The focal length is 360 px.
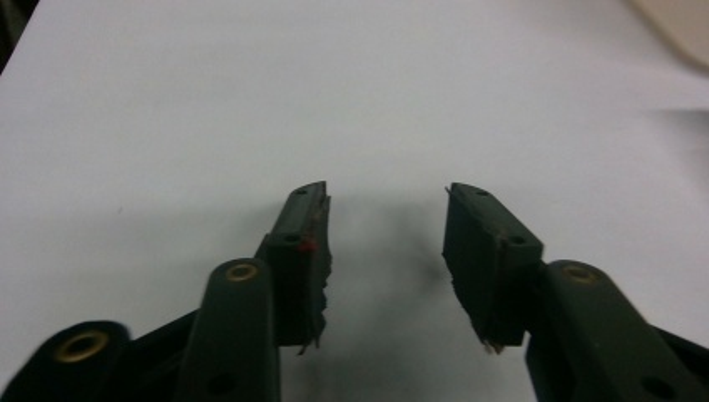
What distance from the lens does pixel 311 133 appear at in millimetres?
145

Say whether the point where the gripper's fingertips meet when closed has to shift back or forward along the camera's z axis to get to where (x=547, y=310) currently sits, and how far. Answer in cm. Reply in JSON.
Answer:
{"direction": "back", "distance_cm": 4.7}

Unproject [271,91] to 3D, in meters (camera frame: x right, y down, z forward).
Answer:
(-0.035, -0.047, 0.154)

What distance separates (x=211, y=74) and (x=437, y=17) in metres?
0.11

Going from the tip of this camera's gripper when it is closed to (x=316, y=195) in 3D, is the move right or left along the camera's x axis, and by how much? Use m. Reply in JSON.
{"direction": "left", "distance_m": 0.020}

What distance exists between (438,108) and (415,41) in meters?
0.04

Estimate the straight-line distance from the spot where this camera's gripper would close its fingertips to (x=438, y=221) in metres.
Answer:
0.03

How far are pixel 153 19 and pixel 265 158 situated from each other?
0.10 m

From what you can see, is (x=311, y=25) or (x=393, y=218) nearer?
(x=393, y=218)

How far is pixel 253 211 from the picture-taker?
0.13 meters

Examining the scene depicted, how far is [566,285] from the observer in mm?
64

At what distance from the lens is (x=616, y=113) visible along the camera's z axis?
15.7 centimetres

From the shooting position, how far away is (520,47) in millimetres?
176

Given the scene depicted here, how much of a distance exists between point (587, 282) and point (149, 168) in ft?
0.46

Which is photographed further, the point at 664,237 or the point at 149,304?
the point at 664,237

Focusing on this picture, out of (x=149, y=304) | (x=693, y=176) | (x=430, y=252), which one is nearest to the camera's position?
(x=149, y=304)

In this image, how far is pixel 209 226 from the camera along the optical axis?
123 millimetres

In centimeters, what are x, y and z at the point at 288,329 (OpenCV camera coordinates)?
(-1.4, 2.6, 7.5)

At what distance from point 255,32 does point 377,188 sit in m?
0.10

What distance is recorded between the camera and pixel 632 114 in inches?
6.19

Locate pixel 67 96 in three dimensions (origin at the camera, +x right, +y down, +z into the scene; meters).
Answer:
(-0.117, -0.043, 0.146)

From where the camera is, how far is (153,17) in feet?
0.57

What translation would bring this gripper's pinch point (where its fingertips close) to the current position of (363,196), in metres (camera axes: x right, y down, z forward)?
(-0.007, -0.004, 0.020)

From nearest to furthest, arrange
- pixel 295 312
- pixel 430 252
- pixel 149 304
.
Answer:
pixel 295 312, pixel 149 304, pixel 430 252

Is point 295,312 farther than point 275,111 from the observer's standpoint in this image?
No

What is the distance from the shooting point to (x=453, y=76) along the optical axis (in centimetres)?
16.3

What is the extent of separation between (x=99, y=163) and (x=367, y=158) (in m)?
0.10
